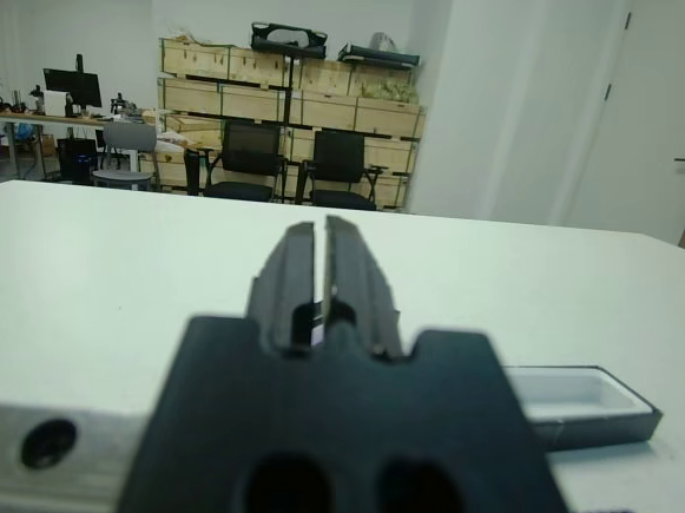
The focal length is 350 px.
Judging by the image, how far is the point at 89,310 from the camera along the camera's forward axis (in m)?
0.254

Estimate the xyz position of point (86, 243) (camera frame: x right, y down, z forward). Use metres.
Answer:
(-0.285, -0.015, 0.367)

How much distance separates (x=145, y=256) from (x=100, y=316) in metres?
0.122

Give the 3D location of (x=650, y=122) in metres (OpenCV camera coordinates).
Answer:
(1.896, -0.830, 2.253)

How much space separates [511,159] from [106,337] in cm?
321.2

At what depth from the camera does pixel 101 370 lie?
20.2 centimetres

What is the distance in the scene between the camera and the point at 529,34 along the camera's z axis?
2.647m

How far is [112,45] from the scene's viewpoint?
10.786 feet

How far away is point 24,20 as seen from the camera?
313.7 cm

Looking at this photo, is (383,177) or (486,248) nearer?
(486,248)

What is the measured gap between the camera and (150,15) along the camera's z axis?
3241 mm

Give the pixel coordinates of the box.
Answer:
(595,405)

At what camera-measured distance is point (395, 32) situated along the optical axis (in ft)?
10.950

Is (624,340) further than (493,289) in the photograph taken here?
No

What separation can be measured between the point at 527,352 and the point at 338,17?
377.9cm

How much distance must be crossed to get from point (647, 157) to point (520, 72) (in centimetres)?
105.8

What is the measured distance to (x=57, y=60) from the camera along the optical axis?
3.281 m

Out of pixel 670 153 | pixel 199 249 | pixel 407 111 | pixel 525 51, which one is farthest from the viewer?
pixel 407 111
